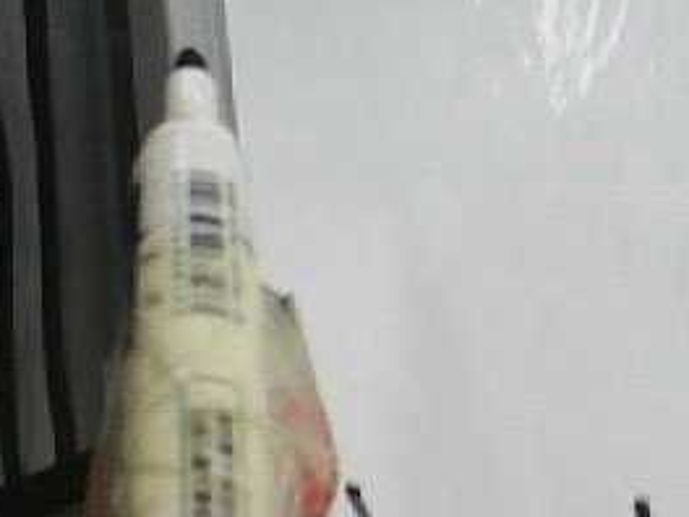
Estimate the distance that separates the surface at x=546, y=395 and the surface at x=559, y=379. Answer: About 5mm.
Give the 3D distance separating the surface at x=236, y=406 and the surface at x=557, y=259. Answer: About 235mm.
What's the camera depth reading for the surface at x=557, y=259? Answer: About 344mm.
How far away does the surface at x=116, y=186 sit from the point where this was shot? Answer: About 479mm.
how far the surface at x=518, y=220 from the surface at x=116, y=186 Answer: About 186mm.
